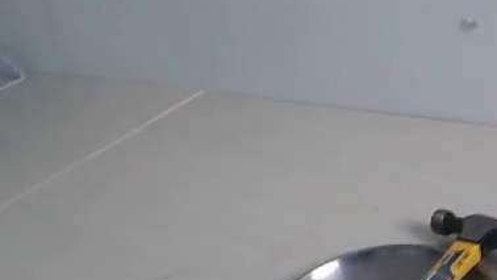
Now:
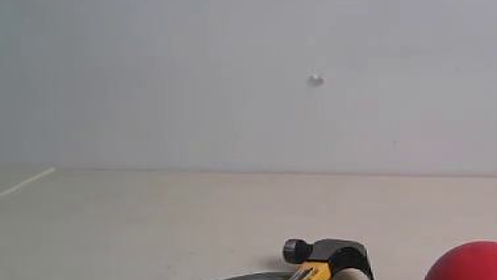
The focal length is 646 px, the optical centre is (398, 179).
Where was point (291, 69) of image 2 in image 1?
[441, 17]
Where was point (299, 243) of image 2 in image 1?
[447, 215]
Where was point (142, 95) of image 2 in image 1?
[289, 35]
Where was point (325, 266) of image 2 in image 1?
[476, 247]
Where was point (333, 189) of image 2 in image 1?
[478, 148]
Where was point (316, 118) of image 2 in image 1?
[464, 70]
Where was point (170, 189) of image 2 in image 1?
[314, 133]
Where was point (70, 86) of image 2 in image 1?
[221, 21]
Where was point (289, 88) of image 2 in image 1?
[438, 37]
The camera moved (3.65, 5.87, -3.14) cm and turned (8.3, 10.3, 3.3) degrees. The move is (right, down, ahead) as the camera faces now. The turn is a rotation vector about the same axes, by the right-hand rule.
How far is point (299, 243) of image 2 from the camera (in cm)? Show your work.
Same point in image 1: (447, 215)
Lens distortion: small
Corrected for the turn = (447, 215) rotated by (-8.3, -10.3, -3.3) degrees = (335, 311)
Shift in y = 311 - 243 = 68 px
Pixels from centre = 311 - 179 = 132 px
Depth = (focal length × move down - pixels from centre × move ahead) / shift = (646 × 5.87 - 132 × (-3.14)) / 68 = (3792.02 - (-414.48)) / 68 = 4206.5 / 68 = 61.9 cm
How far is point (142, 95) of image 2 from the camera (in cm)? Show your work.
Same point in image 1: (289, 35)
Lens distortion: small
Corrected for the turn = (289, 35) rotated by (-8.3, -10.3, -3.3) degrees = (162, 136)
Shift in y = 136 - 95 = 41 px
Pixels from centre = 136 - 179 = -43 px
Depth = (focal length × move down - pixels from centre × move ahead) / shift = (646 × 5.87 - (-43) × (-3.14)) / 41 = (3792.02 - 135.02) / 41 = 3657 / 41 = 89.2 cm
